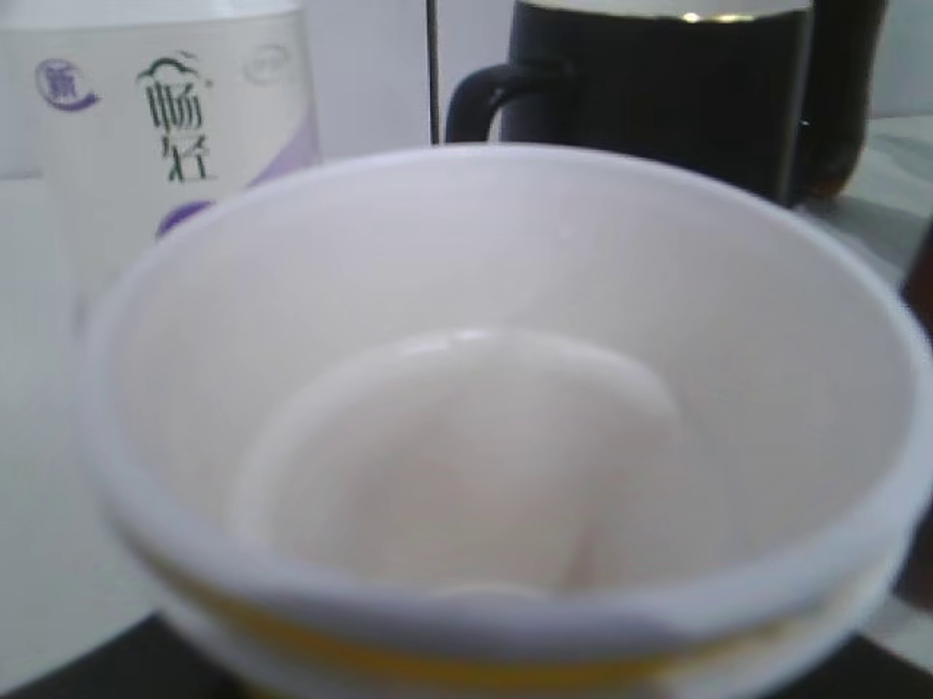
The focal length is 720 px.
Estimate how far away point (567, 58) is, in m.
0.175
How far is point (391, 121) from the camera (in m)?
0.333
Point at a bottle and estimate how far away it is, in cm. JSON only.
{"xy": [172, 105], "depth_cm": 13.6}
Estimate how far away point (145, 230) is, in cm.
14.6
